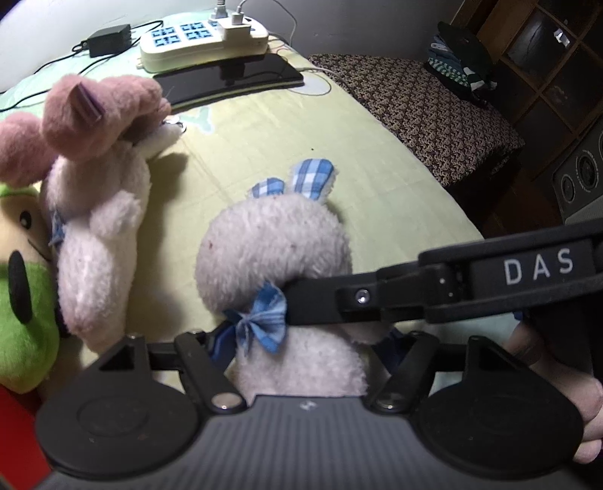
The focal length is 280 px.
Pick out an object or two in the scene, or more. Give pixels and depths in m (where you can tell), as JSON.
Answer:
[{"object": "white plush bunny", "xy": [271, 256], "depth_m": 0.113}, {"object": "yellow-green sheet", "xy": [286, 124], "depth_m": 0.251}, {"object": "power strip", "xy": [204, 38], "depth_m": 0.250}, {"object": "black phone", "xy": [230, 77], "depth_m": 0.254}, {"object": "green plush", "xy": [23, 302]}, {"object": "patterned cushion", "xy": [426, 109], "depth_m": 0.607}]

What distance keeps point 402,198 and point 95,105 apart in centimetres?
24.1

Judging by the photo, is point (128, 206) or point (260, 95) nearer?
point (128, 206)

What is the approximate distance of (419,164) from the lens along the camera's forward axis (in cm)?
27.8

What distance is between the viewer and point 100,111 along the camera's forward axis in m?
0.081

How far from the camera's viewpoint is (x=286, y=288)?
0.379 feet

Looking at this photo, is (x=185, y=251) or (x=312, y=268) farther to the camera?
(x=185, y=251)

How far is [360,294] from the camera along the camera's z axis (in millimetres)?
96

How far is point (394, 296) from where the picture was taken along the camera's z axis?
0.084m

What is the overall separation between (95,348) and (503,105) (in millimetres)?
1403

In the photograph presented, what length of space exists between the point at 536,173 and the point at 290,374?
1331mm

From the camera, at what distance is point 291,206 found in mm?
123

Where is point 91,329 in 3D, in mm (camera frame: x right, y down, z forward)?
(-98, 35, 92)

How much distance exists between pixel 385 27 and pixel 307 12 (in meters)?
0.290

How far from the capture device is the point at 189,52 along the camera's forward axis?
0.815ft

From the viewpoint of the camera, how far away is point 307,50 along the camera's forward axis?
1.985 ft

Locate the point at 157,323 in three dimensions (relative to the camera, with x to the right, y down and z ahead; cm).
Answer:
(-9.4, 4.4, 14.9)

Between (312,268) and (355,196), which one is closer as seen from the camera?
(312,268)
